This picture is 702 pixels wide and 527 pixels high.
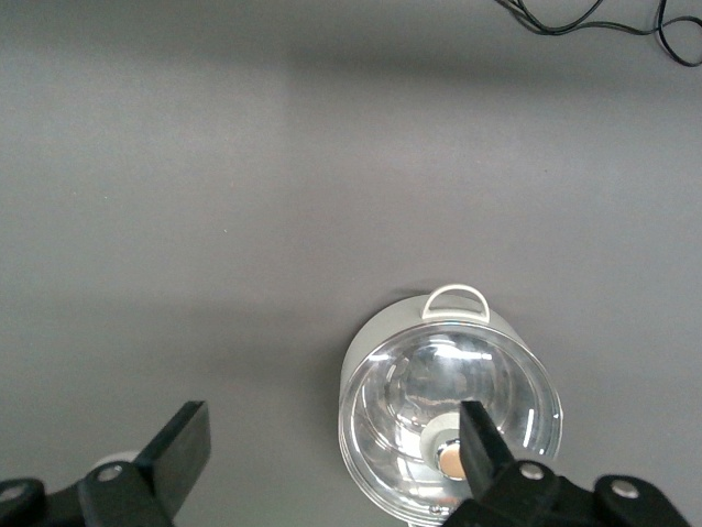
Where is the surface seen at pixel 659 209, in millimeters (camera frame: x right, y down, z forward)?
(398, -70, 541)

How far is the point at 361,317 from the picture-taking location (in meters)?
0.58

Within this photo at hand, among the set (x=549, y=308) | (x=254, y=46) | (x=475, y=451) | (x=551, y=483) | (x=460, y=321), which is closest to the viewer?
(x=551, y=483)

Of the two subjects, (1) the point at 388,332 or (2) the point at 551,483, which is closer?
(2) the point at 551,483

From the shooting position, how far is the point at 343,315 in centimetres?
57.7

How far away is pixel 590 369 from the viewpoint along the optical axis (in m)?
0.58

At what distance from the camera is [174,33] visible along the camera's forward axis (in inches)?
20.87

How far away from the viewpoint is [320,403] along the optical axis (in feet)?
1.96

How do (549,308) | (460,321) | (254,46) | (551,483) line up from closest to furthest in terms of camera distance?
(551,483), (460,321), (254,46), (549,308)

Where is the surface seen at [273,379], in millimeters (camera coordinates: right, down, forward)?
(-108, 162, 594)

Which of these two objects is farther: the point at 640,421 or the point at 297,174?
the point at 640,421

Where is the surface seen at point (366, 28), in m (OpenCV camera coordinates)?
(0.020, -0.290, 0.522)

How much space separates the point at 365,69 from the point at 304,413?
467 mm

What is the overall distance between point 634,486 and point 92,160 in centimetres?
64.0

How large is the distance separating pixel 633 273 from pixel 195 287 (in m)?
0.58

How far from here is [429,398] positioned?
56.8cm

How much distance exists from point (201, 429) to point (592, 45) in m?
0.60

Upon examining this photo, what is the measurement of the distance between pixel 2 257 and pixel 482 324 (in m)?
0.63

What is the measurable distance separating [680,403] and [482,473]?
25.08 inches

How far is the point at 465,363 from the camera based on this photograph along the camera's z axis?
1.820 feet

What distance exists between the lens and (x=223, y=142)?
1.797 feet

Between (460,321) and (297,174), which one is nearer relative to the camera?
(460,321)

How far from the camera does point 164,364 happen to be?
1.957 feet
